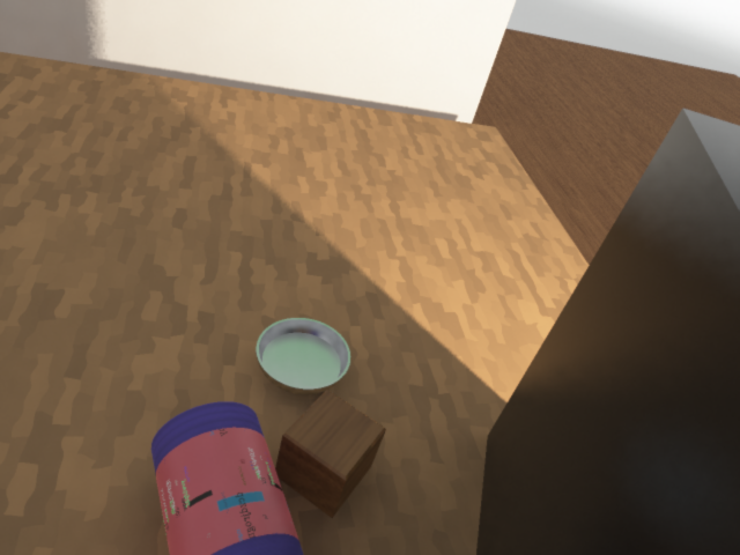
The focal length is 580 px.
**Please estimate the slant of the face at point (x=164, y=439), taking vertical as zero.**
approximately 35 deg

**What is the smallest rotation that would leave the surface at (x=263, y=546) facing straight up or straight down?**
approximately 13 deg

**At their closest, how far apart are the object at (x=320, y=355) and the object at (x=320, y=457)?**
approximately 2.0cm

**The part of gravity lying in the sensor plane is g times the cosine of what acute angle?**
approximately 38 deg

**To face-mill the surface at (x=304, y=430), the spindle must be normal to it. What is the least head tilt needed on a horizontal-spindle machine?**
approximately 90 deg

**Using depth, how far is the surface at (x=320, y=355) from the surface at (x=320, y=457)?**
approximately 10.3cm

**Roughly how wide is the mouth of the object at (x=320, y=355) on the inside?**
approximately 5.6cm

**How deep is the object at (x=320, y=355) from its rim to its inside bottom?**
approximately 0.9cm

